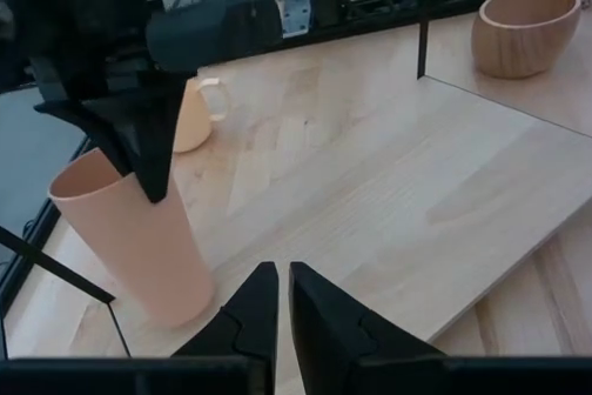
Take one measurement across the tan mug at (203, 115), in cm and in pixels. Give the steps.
Actual span ≈ 9.3 cm
Endpoints: (195, 147), (213, 78)
Apparent span = sqrt((213 - 195)^2 + (147 - 78)^2) = 71 px
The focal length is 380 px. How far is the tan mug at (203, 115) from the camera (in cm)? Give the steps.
Depth = focal length * actual span / apparent span = 380 * 9.3 / 71 = 49.8 cm
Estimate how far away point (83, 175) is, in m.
0.272
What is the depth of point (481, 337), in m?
0.279
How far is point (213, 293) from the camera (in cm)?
31.9
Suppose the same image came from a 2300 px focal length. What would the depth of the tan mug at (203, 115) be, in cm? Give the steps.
Depth = focal length * actual span / apparent span = 2300 * 9.3 / 71 = 301.3 cm
